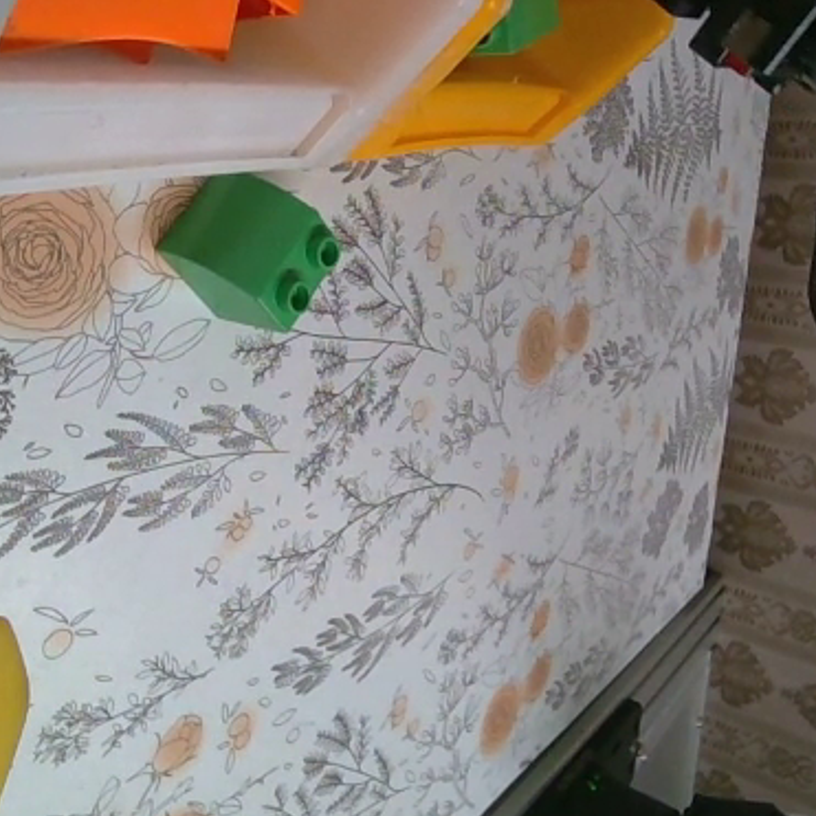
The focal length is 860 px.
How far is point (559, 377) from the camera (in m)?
0.445
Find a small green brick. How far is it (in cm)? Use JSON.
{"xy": [254, 247], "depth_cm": 22.9}
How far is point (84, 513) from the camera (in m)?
0.226
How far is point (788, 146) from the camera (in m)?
0.715
